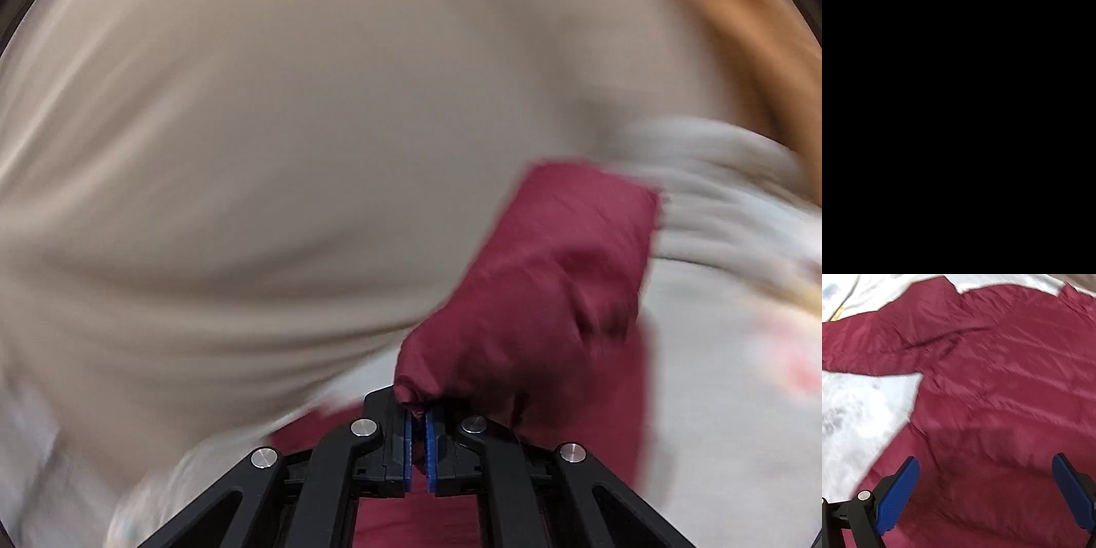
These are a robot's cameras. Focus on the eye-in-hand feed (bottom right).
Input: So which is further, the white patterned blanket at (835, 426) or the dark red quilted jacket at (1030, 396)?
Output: the white patterned blanket
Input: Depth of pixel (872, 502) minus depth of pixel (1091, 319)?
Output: About -6.6 inches.
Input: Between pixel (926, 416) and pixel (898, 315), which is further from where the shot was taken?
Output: Pixel (898, 315) is the farther one.
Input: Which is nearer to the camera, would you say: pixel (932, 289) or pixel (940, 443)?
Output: Going with pixel (940, 443).
